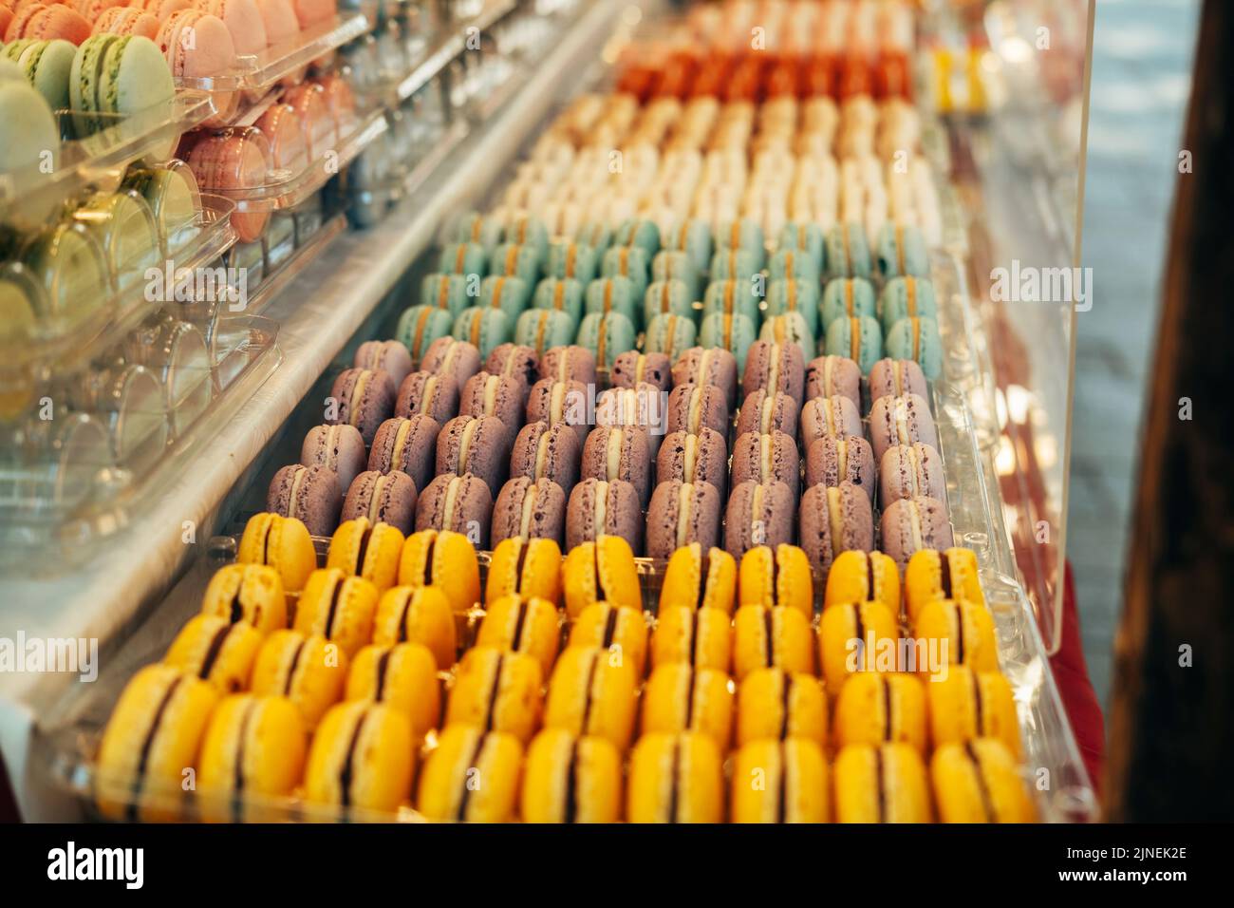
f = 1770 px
**Question:** Quick check: the purple macaron at (834, 516) wider than 2 cm?
Options: No | Yes
**Answer:** Yes

**Question:** Compute the depth of the purple macaron at (834, 516) in camera coordinates.
Options: 160.4 cm | 84.0 cm | 306.4 cm
**Answer:** 84.0 cm

